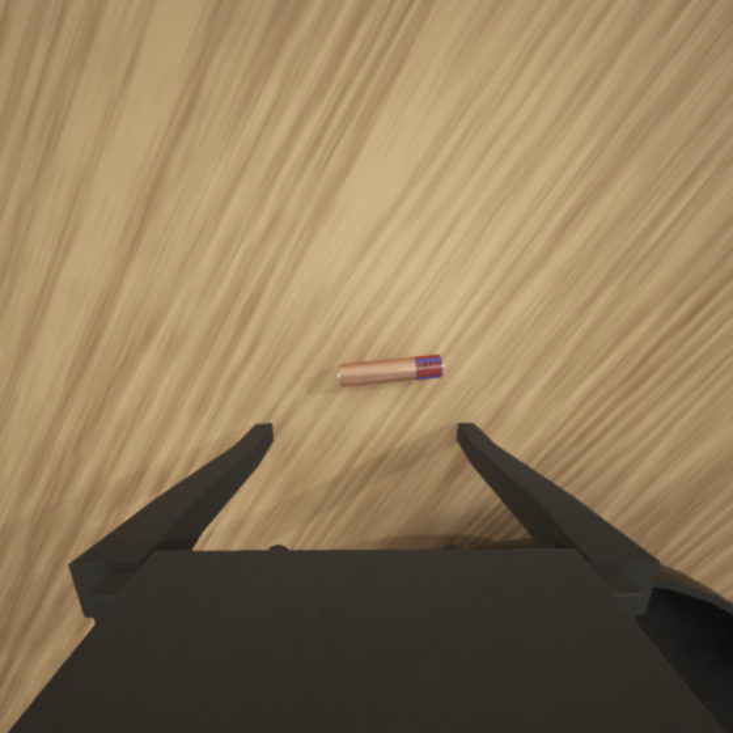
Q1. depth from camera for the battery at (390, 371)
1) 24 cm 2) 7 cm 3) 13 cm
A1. 3)

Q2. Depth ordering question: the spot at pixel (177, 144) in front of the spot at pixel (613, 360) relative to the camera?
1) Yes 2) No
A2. 1)

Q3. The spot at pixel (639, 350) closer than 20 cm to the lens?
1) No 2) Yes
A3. 2)

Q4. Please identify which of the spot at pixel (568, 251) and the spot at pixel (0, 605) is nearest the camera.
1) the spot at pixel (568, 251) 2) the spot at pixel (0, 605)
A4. 1)

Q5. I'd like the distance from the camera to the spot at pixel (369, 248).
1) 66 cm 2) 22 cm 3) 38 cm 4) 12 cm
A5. 4)

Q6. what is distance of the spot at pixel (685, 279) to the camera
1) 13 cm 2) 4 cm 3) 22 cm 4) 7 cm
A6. 1)

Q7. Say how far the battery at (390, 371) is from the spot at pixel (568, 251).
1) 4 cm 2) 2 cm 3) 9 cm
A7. 3)

